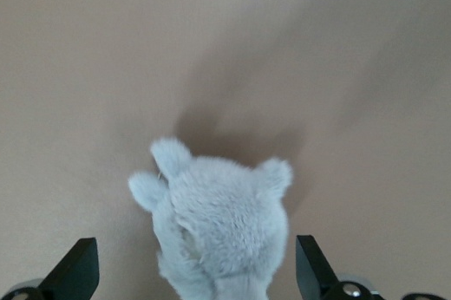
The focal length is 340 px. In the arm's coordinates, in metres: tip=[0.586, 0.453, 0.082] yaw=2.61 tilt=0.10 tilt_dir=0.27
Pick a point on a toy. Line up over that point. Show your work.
Toy: at (219, 232)
Where the gripper would land: (197, 241)
Error right in the image: about 0.011 m
Error up in the image: about 0.005 m
Image right, in the arm's axes = (cos(yaw), sin(yaw)) = (cos(2.61), sin(2.61)) = (-0.862, 0.507)
Image up, in the arm's axes = (-sin(yaw), cos(yaw)) = (-0.507, -0.862)
Move = error right * image right + error up * image up = 0.011 * (-0.862, 0.507) + 0.005 * (-0.507, -0.862) = (-0.012, 0.001) m
Goal = tip + move = (0.586, 0.453) + (-0.012, 0.001) = (0.574, 0.454) m
Length of the move = sqrt((-0.012)^2 + 0.001^2) = 0.012 m
Lined up already (within 0.02 m)? 0.012 < 0.02, so yes
